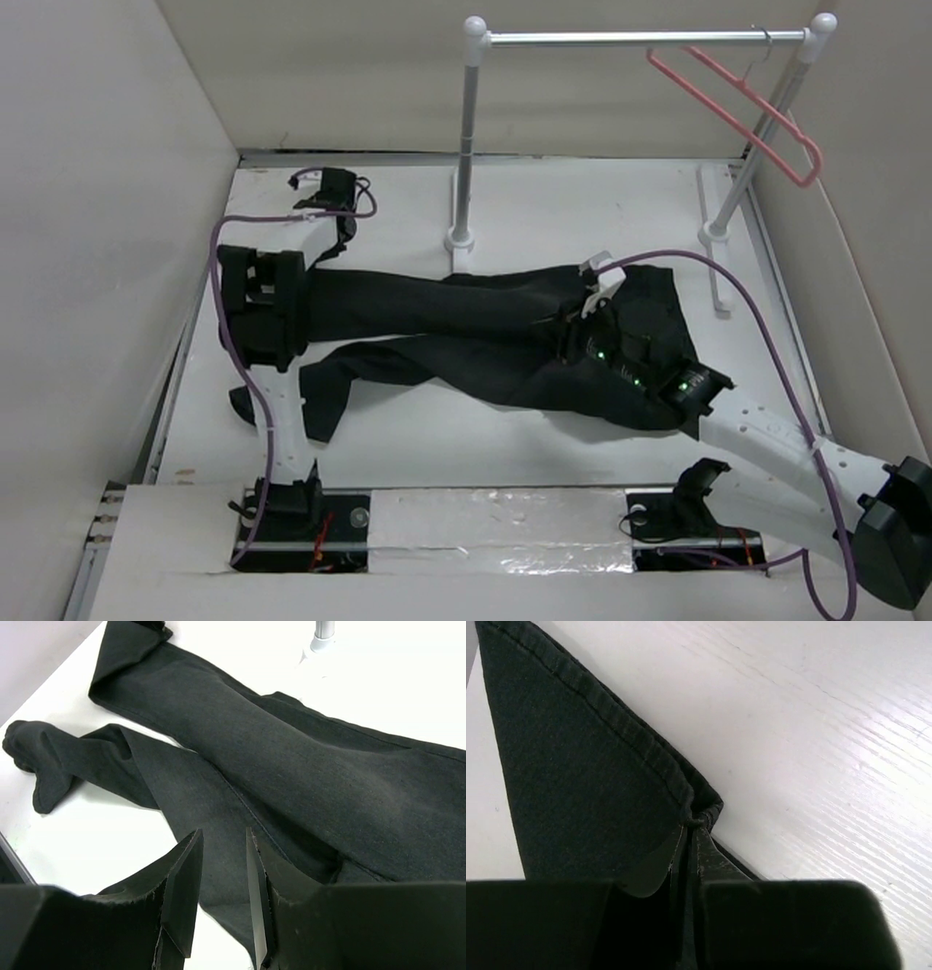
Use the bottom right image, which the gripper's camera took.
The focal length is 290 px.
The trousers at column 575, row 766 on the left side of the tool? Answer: yes
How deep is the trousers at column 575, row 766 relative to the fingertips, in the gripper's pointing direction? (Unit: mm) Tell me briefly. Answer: 52 mm from the fingertips.
